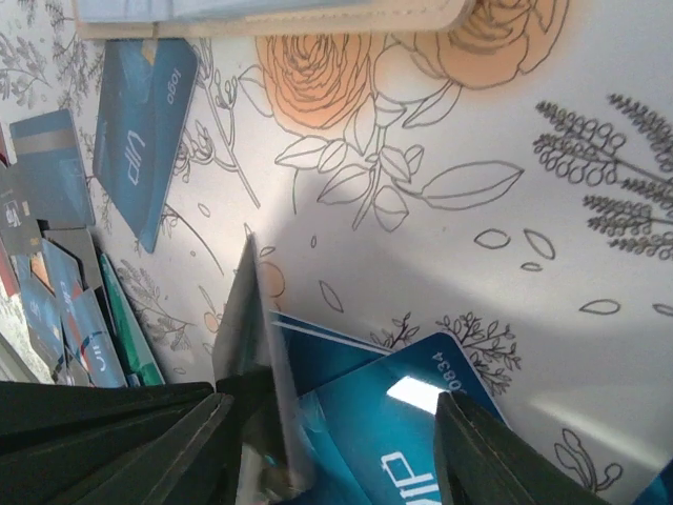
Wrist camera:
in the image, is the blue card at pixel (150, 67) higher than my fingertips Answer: yes
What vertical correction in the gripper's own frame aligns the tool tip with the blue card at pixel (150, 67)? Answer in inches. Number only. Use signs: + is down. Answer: -2.5
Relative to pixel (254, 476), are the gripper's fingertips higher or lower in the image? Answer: higher
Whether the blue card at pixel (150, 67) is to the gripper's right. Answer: no
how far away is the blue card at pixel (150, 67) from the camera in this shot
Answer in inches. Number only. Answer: 5.8
